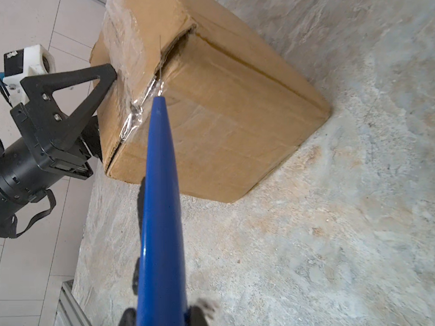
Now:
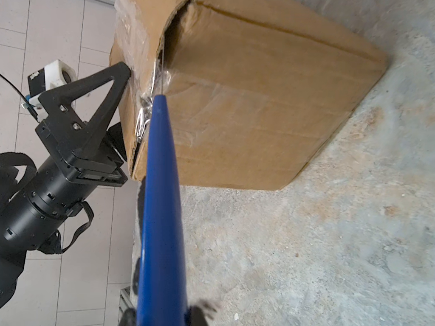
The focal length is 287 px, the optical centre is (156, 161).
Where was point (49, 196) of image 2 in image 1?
[13, 179]
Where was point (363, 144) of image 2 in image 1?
[304, 174]
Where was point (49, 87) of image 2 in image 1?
[28, 70]
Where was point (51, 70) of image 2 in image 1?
[31, 54]
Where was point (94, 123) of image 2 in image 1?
[75, 117]
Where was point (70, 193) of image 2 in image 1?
[36, 179]
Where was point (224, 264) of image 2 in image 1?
hidden
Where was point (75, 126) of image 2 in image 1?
[56, 117]
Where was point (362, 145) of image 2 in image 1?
[302, 175]
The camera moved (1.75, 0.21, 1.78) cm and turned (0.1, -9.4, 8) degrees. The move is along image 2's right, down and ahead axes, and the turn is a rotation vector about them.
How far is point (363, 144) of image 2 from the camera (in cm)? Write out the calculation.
Match in image 1: (304, 174)
Lens distortion: small
Without the rotation = (304, 174) rotated by (-0.1, 9.4, -8) degrees = (370, 149)
Parallax in x = 370 - 363 = 7 px, too small to triangulate
Depth by eye: about 21.1 cm
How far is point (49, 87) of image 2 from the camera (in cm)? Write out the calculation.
Match in image 1: (28, 70)
Lens distortion: small, but non-square pixels can throw off triangulation
Depth by eye: about 30.5 cm
